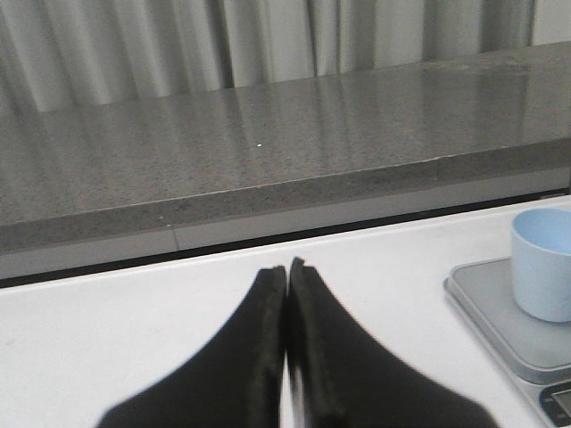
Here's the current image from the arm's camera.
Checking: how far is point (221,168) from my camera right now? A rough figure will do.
Approximately 65 centimeters.
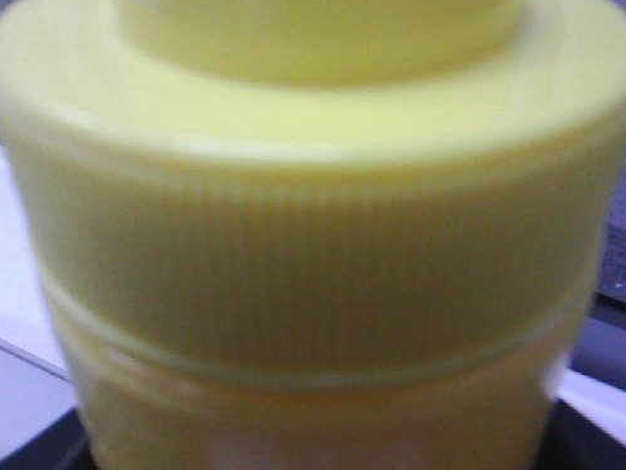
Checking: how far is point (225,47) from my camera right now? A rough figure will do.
Approximately 6 centimeters.
